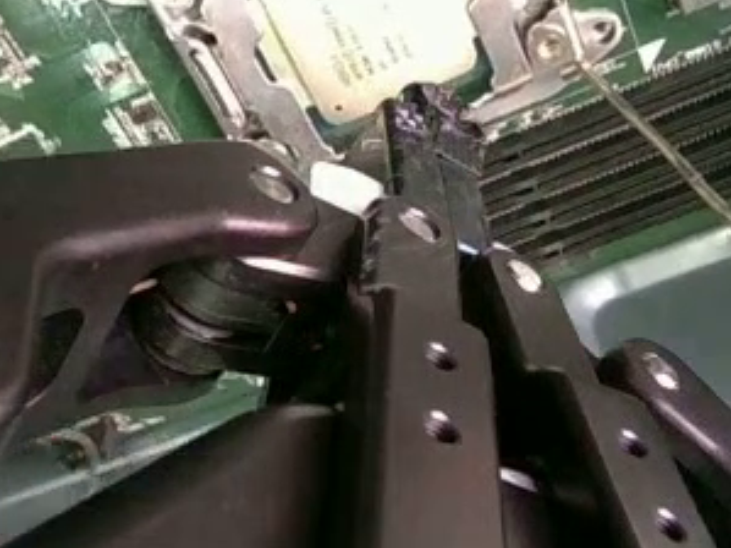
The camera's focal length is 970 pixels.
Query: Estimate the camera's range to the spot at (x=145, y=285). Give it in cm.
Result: About 11 cm.
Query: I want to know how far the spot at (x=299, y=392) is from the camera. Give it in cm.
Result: Its depth is about 11 cm.
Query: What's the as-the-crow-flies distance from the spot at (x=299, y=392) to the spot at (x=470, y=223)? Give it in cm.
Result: Close to 4 cm.
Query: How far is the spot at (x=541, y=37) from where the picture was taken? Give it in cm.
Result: Close to 21 cm.
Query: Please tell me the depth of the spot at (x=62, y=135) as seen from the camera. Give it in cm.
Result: Depth: 23 cm.
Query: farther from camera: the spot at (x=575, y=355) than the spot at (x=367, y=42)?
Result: no
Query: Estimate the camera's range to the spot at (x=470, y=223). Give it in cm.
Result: The camera is 14 cm from the spot at (x=470, y=223).
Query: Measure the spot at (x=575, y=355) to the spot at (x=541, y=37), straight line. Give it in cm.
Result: About 12 cm, straight-line.
